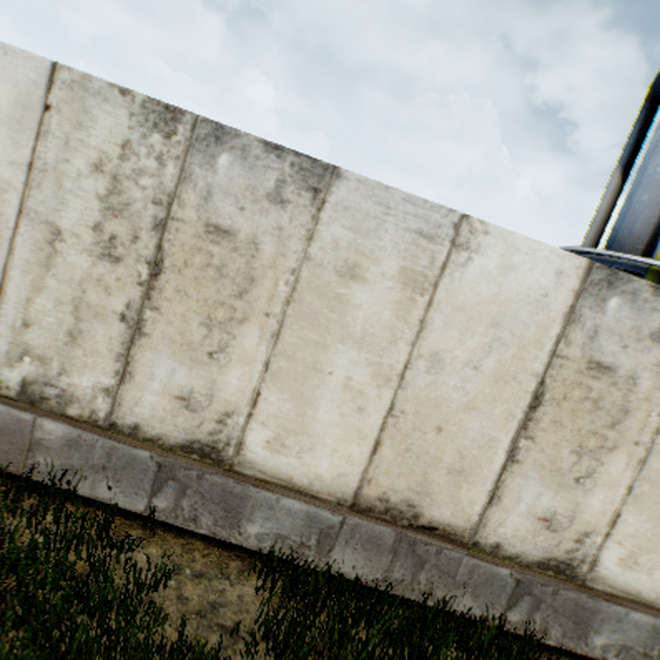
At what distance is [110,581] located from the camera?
3.87 m

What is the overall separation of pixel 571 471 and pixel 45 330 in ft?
16.7

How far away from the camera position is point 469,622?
501cm

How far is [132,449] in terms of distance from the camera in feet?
16.1

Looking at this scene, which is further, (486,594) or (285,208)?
(486,594)

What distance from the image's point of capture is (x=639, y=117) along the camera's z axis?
13.7 m

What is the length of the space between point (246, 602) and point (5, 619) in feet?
6.18

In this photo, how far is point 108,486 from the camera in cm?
493

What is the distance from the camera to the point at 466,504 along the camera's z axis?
5.12m

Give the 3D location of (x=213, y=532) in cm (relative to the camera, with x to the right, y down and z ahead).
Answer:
(-113, 197, 505)

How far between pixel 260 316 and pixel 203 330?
530 mm

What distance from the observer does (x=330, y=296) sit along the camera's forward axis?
15.8ft

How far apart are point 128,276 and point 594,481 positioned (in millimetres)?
4766

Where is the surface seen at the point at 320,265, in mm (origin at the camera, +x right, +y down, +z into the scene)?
(-96, -568, 4763)

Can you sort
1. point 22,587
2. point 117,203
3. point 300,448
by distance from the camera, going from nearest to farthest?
point 22,587
point 117,203
point 300,448

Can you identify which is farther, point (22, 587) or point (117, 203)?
point (117, 203)

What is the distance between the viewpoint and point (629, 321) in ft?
16.1

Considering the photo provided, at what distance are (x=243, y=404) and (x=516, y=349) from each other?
2567 millimetres

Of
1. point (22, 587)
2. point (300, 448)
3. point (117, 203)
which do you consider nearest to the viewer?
point (22, 587)

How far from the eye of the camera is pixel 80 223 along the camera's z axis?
4652mm

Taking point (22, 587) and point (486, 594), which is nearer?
point (22, 587)

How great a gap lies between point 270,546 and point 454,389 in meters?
2.33

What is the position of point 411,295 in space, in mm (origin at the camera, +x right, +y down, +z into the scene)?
(726, -305, 4827)
